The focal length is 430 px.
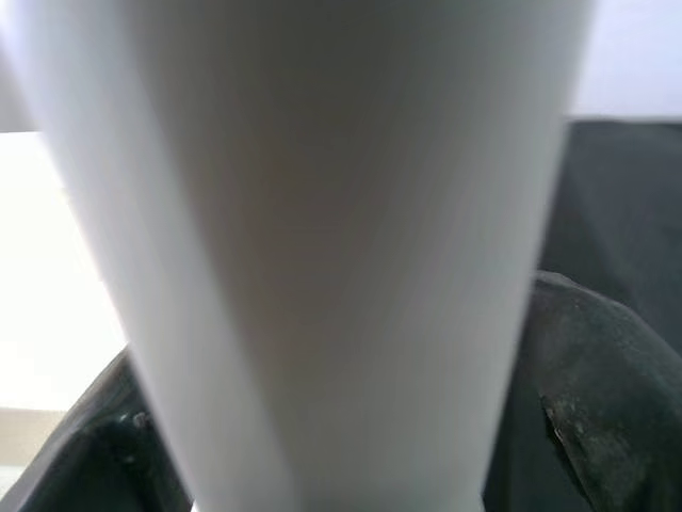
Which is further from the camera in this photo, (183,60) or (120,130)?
(120,130)

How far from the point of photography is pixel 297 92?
2.60 inches

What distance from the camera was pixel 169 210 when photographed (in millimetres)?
76

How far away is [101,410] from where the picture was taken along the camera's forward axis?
64mm

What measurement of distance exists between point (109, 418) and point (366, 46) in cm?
6.8

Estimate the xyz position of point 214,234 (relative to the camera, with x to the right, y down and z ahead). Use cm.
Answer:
(-2.5, -0.3, 8.4)

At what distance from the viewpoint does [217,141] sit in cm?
5.3

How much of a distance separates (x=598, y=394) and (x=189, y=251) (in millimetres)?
76

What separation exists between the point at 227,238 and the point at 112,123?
28mm

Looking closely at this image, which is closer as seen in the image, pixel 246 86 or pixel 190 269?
pixel 246 86

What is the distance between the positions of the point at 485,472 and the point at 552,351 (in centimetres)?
2.6

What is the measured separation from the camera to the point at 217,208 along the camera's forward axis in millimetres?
80

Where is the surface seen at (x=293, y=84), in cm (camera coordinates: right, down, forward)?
(-0.7, -2.3, 6.1)

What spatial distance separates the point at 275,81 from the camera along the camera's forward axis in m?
0.058

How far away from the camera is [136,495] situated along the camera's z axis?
0.205 ft

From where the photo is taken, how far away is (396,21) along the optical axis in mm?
83

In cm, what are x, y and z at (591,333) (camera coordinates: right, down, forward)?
(3.8, 1.2, 6.5)

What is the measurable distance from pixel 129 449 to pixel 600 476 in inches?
2.62

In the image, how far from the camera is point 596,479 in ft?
0.200

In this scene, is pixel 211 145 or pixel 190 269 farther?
pixel 190 269
